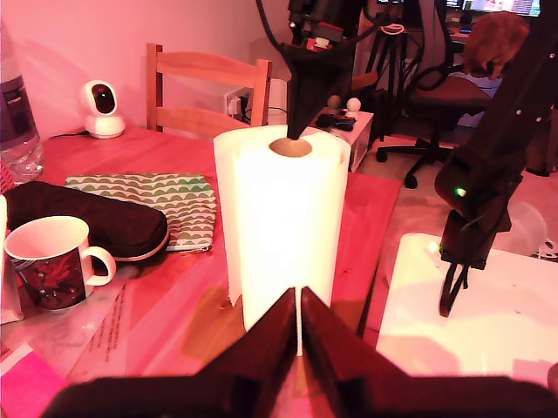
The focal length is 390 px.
Does the surface at (468, 101) fall at a range of less than 140 centimetres from the camera? -> No.
Measure how far the surface at (158, 331) and the surface at (17, 147) are from each other. Measure in centimeters. Tell me briefly. -> Around 44.1 centimetres, point to point.
The surface at (66, 28) and the surface at (468, 101): distance (centimeters)? Tell me briefly. -> Around 214.3 centimetres, point to point.
For my depth test, please say which of the surface at (66, 28) and the surface at (22, 350) is the farther object. Tell me briefly. -> The surface at (66, 28) is the more distant one.
what is distance between the surface at (71, 96) and the surface at (170, 331)
Measure in centimeters. Tell me briefly. -> That's roughly 67.1 centimetres.
What's the z-distance of the surface at (17, 147) from the camera (centimeters)? Tell me briefly. -> Depth: 65.1 centimetres.
Under 50 centimetres from the camera, the surface at (71, 96)? -> No.
